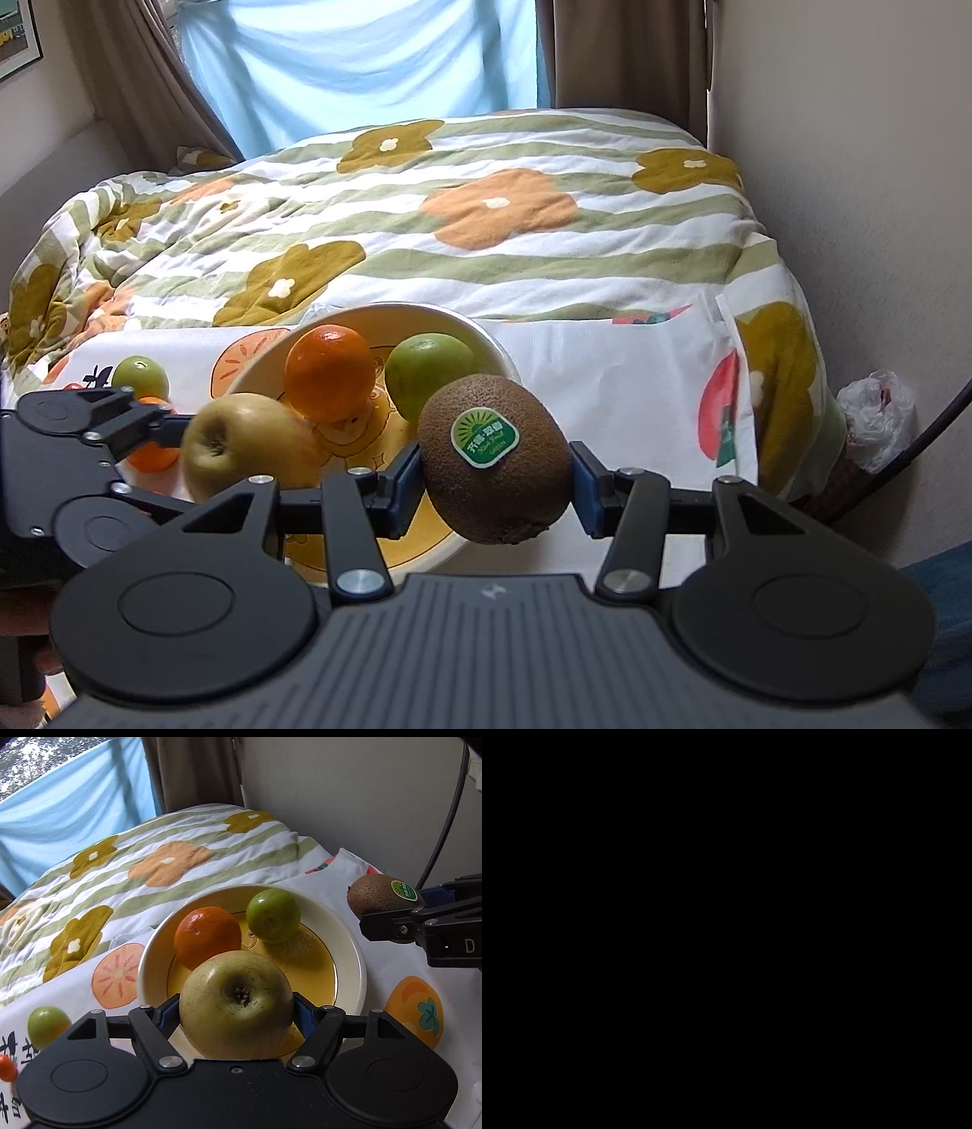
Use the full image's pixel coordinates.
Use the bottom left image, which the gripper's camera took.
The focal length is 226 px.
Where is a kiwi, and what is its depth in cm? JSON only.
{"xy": [382, 897], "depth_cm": 12.0}
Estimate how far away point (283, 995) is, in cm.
11.5
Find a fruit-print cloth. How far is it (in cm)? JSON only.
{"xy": [391, 966], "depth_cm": 20.5}
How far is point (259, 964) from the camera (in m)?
0.118
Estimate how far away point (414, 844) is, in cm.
48.1
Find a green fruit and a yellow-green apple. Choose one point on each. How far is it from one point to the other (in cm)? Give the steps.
Green fruit: at (273, 915), depth ≈ 20.1 cm
Yellow-green apple: at (237, 1005), depth ≈ 10.8 cm
Gap in the image plane ≈ 6.6 cm
Depth gap = 20.1 − 10.8 = 9.3 cm
Distance = √(gap in the image plane² + depth gap²) = √(6.6² + 9.3²) = 11.4 cm
